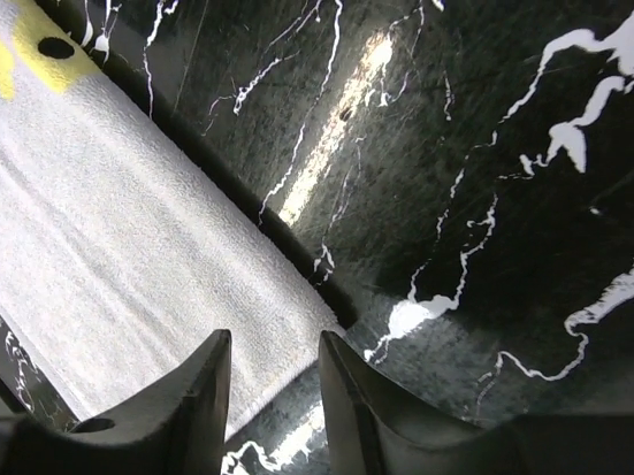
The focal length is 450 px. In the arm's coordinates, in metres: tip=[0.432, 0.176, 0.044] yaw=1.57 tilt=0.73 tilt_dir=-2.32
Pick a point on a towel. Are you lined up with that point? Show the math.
Towel: at (109, 253)
Spot straight below the gripper: (318, 305)
Error right in the image: about -0.127 m
Error up in the image: about -0.003 m
Image right, in the arm's axes = (cos(yaw), sin(yaw)) = (cos(1.57), sin(1.57)) = (0.001, 1.000)
Image up, in the arm's axes = (-sin(yaw), cos(yaw)) = (-1.000, 0.001)
Move = error right * image right + error up * image up = -0.127 * (0.001, 1.000) + (-0.003) * (-1.000, 0.001) = (0.003, -0.127) m
Target = tip + move = (0.432, 0.176) + (0.003, -0.127) = (0.435, 0.049) m
Distance to move = sqrt(0.003^2 + (-0.127)^2) = 0.127 m
Lined up (within 0.02 m)? 0.127 >= 0.02, so no
